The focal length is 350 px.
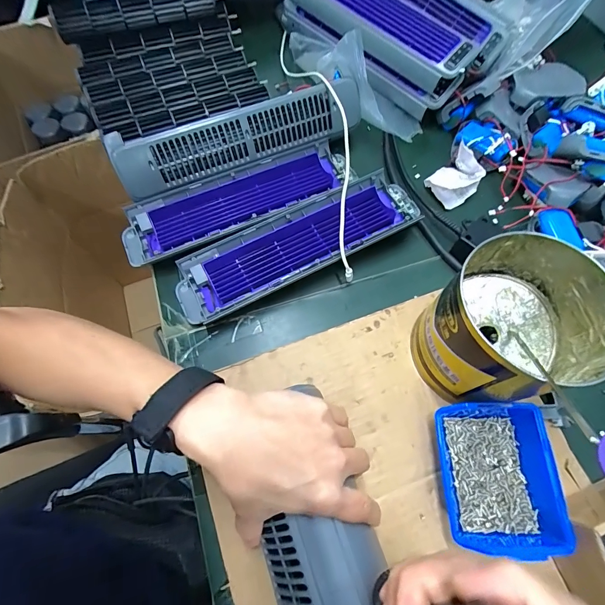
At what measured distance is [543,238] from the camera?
0.934ft

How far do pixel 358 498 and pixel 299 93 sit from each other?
42.0cm

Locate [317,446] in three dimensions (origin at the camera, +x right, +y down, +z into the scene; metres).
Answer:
(0.010, 0.096, 0.234)

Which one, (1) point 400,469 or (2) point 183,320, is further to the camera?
(2) point 183,320

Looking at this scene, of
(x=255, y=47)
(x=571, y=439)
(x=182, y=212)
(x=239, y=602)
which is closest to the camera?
(x=239, y=602)

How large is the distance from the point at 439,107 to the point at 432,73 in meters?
0.049

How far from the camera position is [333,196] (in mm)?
413

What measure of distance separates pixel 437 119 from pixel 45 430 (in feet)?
2.110

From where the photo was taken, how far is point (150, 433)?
210 millimetres

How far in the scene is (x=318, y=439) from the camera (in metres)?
0.237

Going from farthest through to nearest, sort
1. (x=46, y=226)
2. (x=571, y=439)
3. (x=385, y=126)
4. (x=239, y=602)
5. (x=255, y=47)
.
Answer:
1. (x=46, y=226)
2. (x=255, y=47)
3. (x=385, y=126)
4. (x=571, y=439)
5. (x=239, y=602)

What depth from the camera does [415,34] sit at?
1.501 feet

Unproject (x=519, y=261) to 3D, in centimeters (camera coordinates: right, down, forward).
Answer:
(19.4, -3.7, 31.4)

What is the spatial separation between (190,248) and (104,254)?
625mm

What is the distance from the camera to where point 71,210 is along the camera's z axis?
2.636ft

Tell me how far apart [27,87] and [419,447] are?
131.2 centimetres

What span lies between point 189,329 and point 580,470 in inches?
15.83

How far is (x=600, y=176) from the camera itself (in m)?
0.406

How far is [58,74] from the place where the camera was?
904 millimetres

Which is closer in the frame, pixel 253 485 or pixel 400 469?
pixel 253 485

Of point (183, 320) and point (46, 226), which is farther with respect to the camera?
point (46, 226)

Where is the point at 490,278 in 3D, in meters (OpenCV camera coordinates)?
(0.176, -0.023, 0.330)

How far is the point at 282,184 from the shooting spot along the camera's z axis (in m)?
0.434
